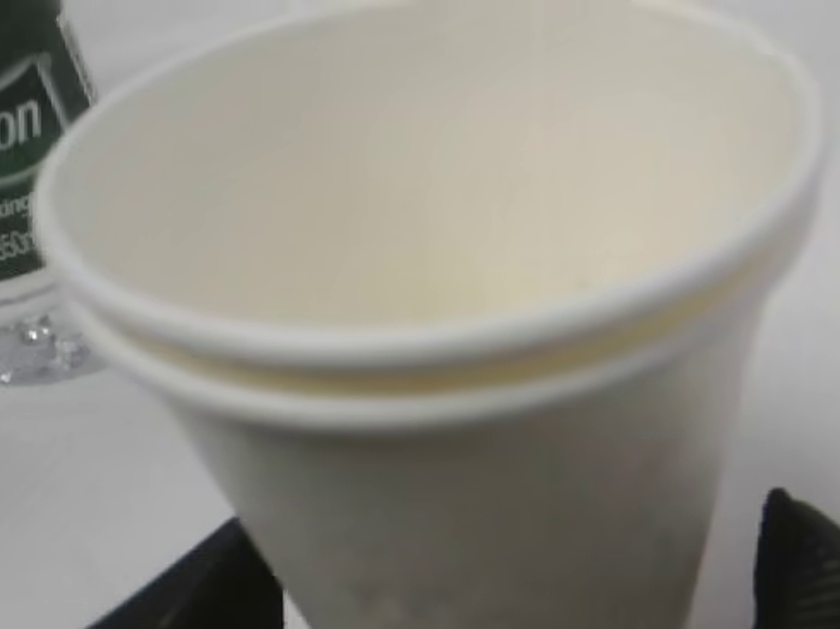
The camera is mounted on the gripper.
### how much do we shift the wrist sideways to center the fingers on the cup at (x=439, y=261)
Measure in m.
left: 0.011 m

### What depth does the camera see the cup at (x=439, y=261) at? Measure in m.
0.128 m

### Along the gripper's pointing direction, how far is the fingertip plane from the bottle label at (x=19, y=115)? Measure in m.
0.053 m

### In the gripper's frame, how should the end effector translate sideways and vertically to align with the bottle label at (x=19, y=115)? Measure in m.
left: 0.084 m and up: 0.055 m

